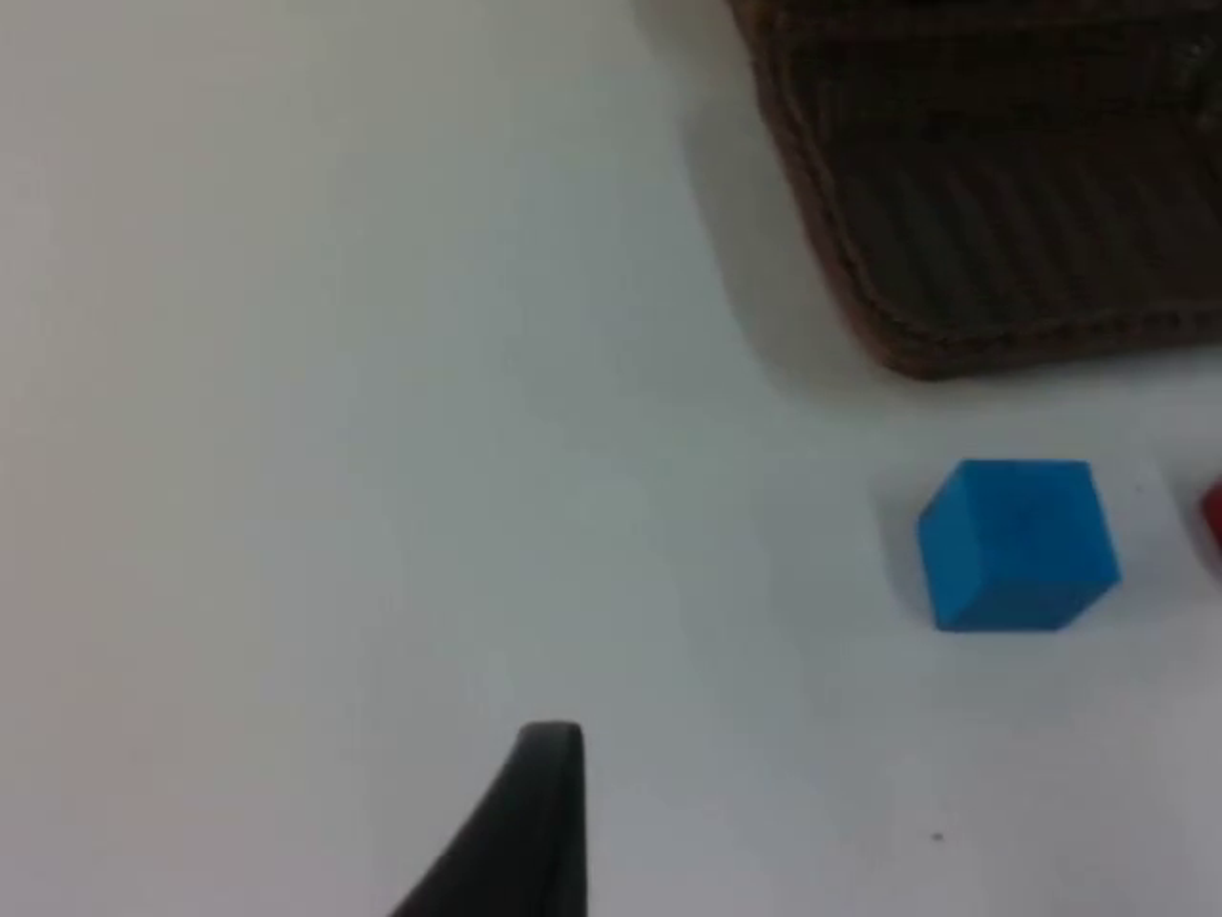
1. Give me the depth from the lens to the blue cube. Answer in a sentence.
From the lens, the blue cube is about 41.1 cm away.
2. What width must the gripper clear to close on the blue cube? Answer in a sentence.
To fit around the blue cube, the fingers should spread 7.0 cm.
